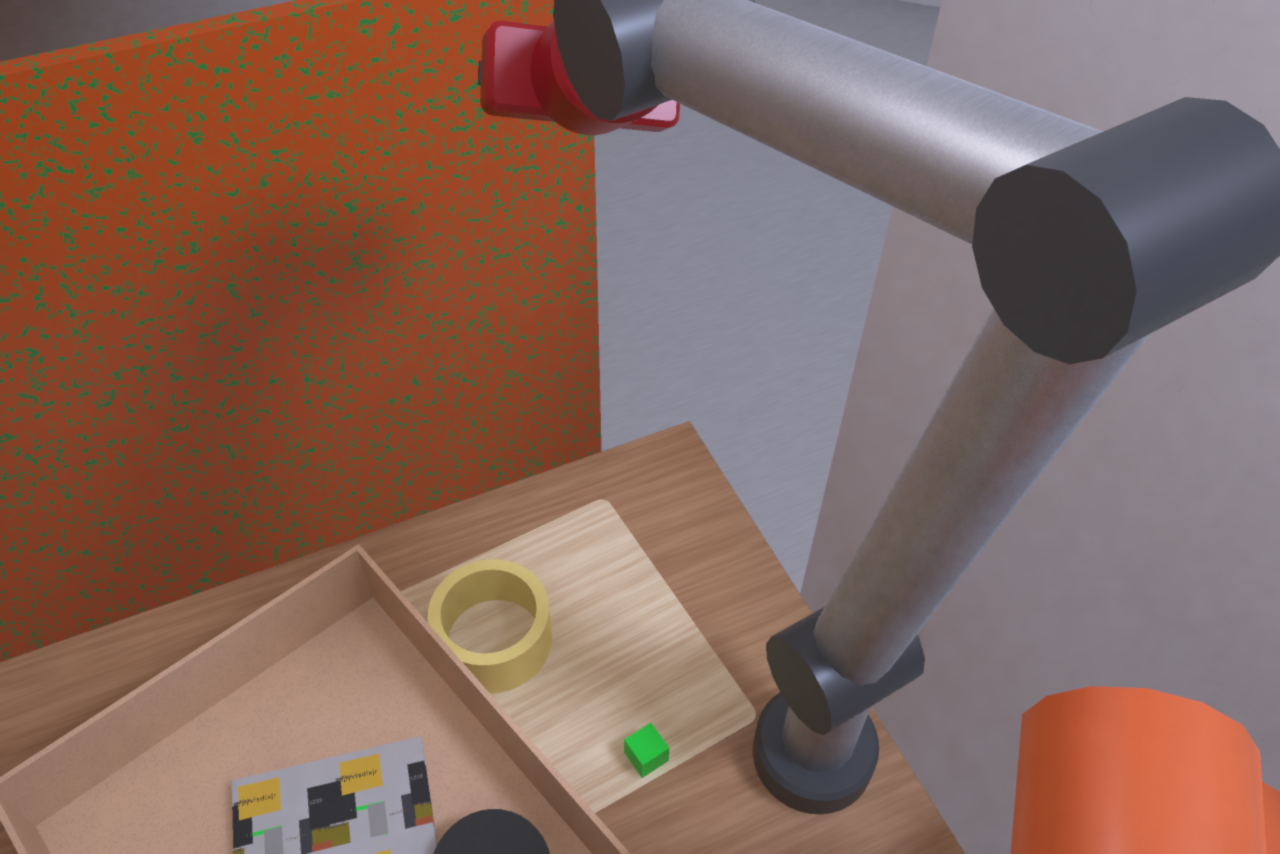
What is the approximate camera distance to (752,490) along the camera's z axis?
1.921 meters

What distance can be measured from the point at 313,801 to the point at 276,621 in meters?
0.140

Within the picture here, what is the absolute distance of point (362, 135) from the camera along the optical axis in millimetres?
978

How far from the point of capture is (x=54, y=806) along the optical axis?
2.647 ft

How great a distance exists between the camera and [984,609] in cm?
105.9

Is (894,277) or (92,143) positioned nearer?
(92,143)

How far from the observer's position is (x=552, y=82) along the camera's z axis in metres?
0.618

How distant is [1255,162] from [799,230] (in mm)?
2040

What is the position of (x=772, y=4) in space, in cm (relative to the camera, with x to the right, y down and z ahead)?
(35.7, -113.8, 296.0)

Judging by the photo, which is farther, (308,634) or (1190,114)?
(308,634)

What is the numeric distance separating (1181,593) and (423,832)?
0.576 meters

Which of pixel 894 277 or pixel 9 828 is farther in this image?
pixel 894 277

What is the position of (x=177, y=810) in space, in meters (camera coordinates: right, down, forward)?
(-0.343, 0.284, 0.814)

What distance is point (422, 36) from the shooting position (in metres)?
0.935

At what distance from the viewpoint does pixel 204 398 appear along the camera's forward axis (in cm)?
111.7

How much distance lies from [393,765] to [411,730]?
0.114 feet

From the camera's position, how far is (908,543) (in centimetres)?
54.5

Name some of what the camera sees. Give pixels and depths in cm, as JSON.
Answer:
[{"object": "cube", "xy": [646, 750], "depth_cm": 82.4}]
